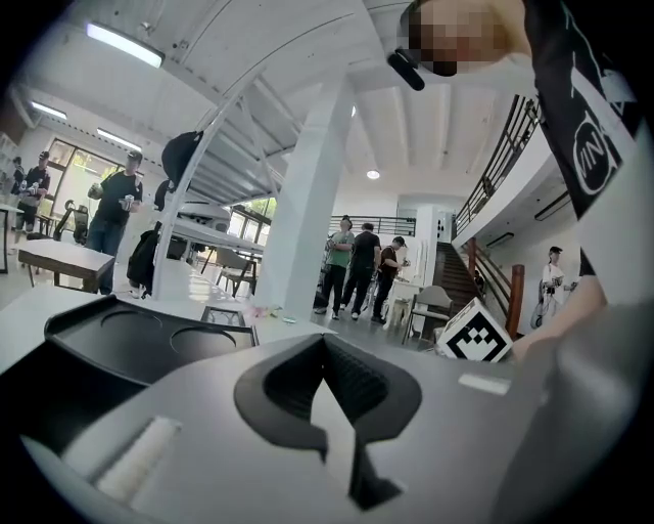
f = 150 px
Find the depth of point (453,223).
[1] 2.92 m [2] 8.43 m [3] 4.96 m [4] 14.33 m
3

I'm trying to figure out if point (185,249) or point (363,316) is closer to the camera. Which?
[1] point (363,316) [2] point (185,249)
2

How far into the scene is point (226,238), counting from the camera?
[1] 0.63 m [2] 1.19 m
1

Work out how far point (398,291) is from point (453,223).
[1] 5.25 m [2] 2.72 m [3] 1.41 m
1

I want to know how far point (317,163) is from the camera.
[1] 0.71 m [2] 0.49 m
1

